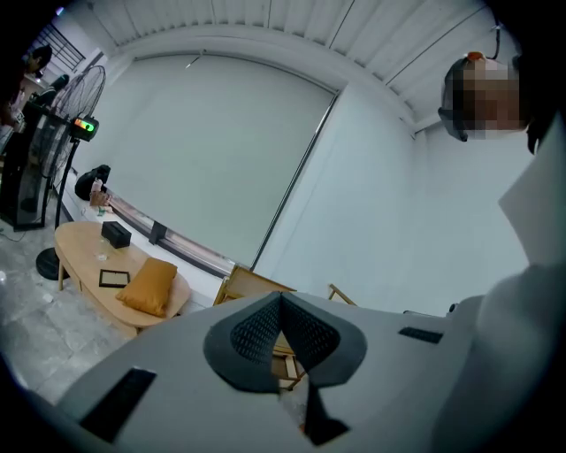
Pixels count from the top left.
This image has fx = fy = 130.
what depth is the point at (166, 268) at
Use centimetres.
55.0 cm

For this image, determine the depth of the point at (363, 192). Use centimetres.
88.7 cm

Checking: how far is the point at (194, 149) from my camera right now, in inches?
32.8 in

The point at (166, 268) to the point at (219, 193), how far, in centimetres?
59.3 cm

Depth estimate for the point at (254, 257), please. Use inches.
38.4 in

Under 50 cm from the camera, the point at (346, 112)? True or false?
false

